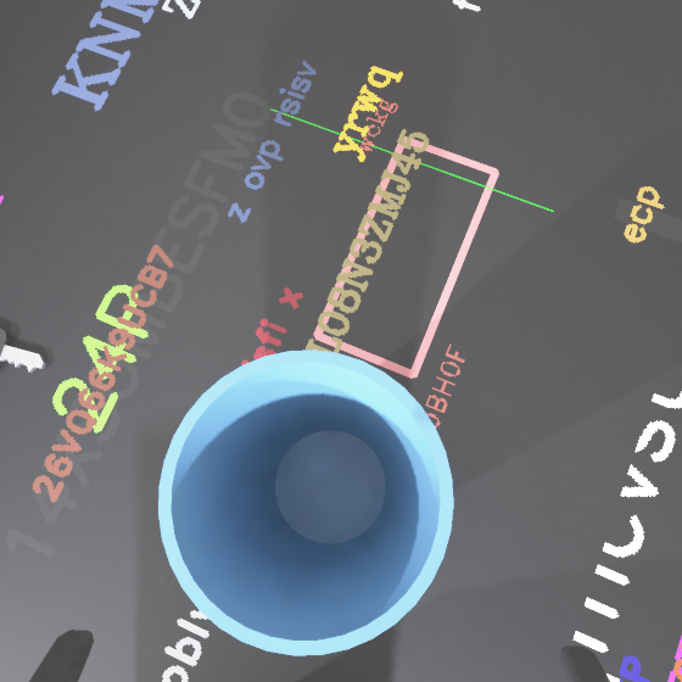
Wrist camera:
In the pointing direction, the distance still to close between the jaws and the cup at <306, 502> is 0.110m.
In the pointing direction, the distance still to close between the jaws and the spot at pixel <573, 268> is 0.165m.
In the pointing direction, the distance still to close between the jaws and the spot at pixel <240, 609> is 0.031m.
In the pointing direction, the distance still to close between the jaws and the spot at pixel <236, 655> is 0.082m.
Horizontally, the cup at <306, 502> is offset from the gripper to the left.
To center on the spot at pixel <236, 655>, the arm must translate left.
